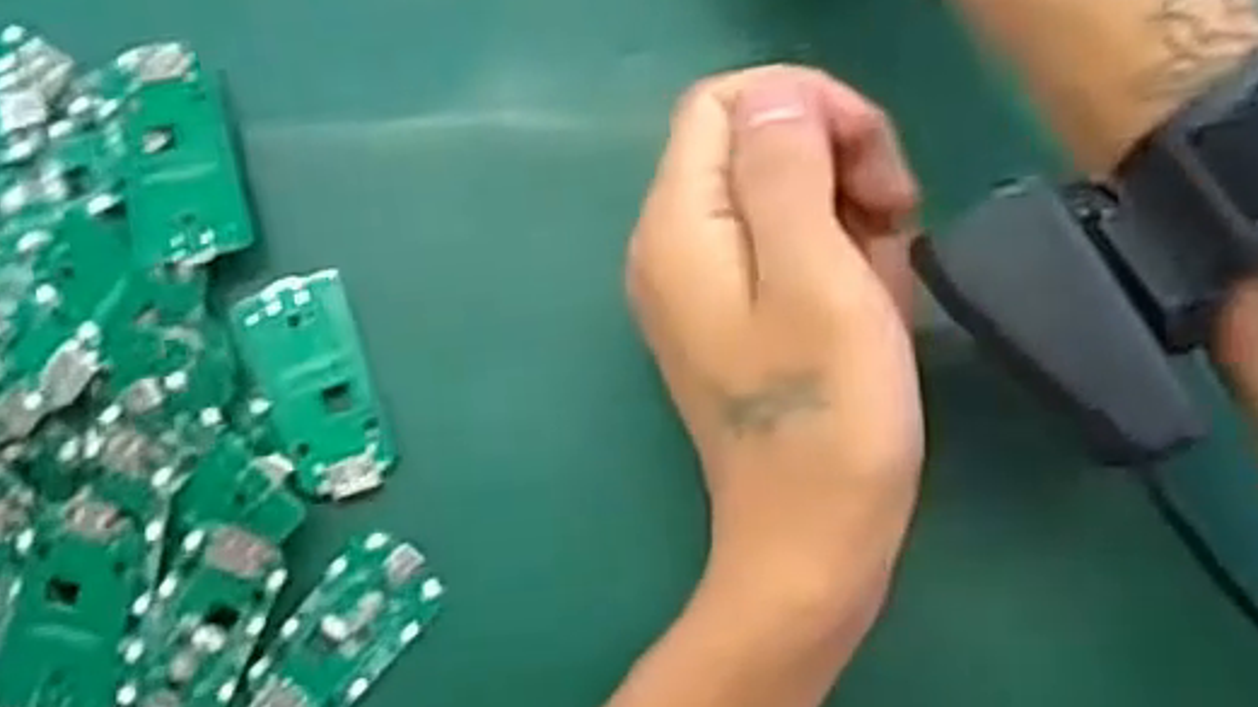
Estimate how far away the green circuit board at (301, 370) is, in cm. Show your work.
Edges: (278, 278), (348, 499)
Physical span: about 6.6 cm
Span in pixels = sqrt((348 - 278)^2 + (499 - 278)^2) = 232 px
Focal length: about 1390 px
Depth = focal length * physical span / span in pixels = 1390 * 6.6 / 232 = 39.5 cm
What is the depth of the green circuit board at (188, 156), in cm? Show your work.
Edges: (154, 46), (200, 267)
Physical span: about 6.4 cm
Span in pixels = sqrt((200 - 154)^2 + (267 - 46)^2) = 226 px
Depth = focal length * physical span / span in pixels = 1390 * 6.4 / 226 = 39.4 cm
